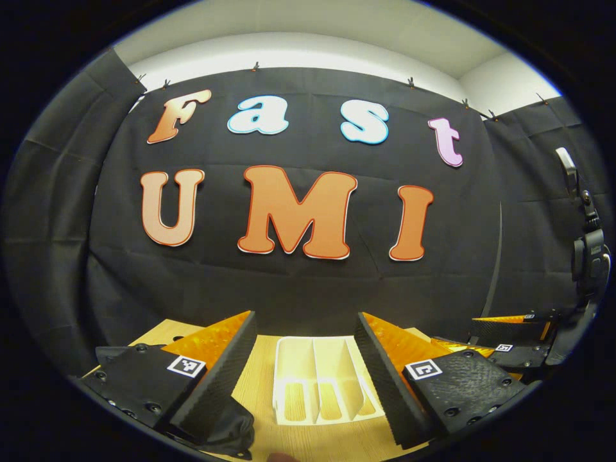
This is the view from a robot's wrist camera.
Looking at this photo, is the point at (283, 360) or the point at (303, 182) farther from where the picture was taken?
The point at (303, 182).
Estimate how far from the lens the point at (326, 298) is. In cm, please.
69.5 centimeters.
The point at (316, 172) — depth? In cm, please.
67.0 centimeters.
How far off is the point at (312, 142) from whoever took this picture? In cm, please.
67.2 centimeters.
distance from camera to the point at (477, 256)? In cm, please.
72.1 centimeters.
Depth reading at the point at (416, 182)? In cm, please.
69.2 centimeters.
